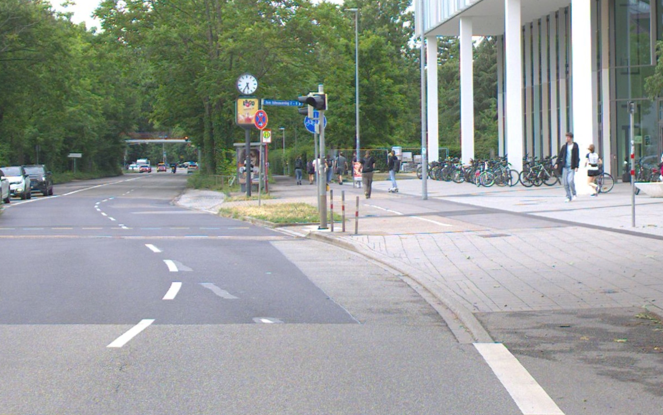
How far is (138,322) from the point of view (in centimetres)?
1780

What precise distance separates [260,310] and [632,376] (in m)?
6.58

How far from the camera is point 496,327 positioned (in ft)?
56.3

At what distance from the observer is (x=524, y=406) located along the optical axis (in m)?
11.8

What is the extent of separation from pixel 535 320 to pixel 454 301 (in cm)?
318

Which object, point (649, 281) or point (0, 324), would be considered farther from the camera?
point (649, 281)

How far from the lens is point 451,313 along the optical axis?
19.2m

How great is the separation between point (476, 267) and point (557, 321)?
29.0ft

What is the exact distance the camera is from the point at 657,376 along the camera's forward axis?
531 inches

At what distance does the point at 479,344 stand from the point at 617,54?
62.6m

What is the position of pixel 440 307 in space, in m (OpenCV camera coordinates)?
(1.15, 1.05, 19.85)

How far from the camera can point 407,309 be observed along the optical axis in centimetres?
1946

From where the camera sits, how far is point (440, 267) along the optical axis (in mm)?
26903

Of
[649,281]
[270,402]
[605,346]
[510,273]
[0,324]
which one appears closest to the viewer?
[270,402]

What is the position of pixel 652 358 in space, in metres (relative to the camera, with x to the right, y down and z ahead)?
(2.51, 1.18, 14.70)

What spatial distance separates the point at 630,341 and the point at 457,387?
361cm

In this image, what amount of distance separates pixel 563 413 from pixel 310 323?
21.0ft

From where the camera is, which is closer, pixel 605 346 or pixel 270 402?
pixel 270 402

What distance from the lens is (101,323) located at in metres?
17.8

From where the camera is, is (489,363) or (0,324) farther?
(0,324)

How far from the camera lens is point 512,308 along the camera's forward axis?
1918 cm

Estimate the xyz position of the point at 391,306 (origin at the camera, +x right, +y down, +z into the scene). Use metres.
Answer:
(0.64, 1.04, 19.92)

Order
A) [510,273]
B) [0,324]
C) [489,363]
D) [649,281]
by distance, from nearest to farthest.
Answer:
[489,363]
[0,324]
[649,281]
[510,273]
